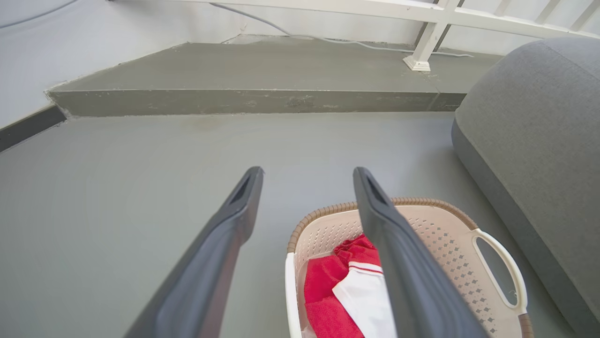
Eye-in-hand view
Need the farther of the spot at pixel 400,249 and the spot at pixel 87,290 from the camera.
spot at pixel 87,290
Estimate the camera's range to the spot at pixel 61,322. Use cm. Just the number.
30.4
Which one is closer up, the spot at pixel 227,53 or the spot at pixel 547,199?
spot at pixel 547,199
